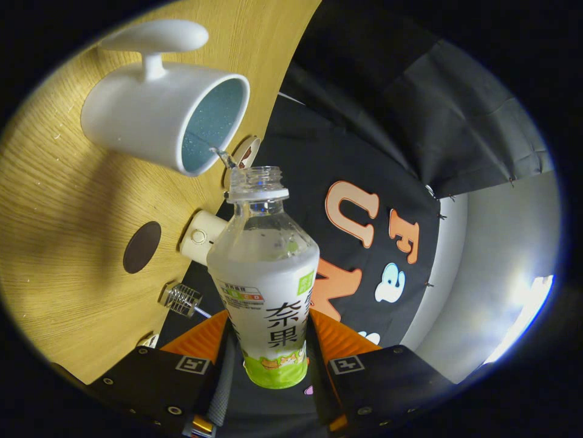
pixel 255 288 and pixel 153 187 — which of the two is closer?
pixel 255 288

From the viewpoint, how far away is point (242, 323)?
9.4 cm

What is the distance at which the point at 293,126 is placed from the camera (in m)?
0.894

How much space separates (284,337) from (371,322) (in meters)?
0.954

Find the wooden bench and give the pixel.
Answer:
[61,201]

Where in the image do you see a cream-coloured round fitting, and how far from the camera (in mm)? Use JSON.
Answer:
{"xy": [200, 236], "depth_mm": 402}

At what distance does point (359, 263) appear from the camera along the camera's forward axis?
2.719 ft

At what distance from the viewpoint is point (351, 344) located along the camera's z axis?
0.085 meters

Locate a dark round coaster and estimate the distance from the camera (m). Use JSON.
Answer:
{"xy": [142, 246], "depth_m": 0.266}

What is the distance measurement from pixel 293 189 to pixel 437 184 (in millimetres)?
1106

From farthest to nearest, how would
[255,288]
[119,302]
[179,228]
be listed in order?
[179,228]
[119,302]
[255,288]

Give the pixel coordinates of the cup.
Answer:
(155, 125)

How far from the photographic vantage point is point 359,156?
98.6 centimetres

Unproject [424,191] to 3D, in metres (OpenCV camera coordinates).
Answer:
(0.961, -0.235, 1.194)

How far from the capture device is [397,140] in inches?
36.42

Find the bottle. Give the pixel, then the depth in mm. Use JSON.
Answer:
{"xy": [265, 274], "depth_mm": 78}

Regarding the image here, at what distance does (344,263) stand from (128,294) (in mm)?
760

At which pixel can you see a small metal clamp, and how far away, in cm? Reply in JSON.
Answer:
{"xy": [180, 299], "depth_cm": 42.4}

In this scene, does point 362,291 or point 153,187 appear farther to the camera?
point 362,291

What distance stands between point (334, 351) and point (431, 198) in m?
1.572

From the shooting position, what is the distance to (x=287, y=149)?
33.38 inches

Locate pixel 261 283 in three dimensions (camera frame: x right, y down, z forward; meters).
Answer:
(-0.012, 0.031, 0.080)

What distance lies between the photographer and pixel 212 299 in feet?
1.953
